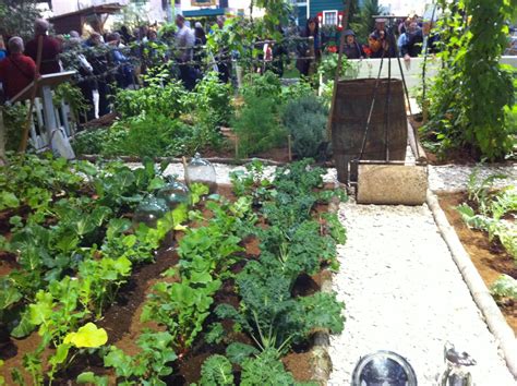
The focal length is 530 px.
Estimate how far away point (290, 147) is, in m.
6.301
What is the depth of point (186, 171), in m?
4.832
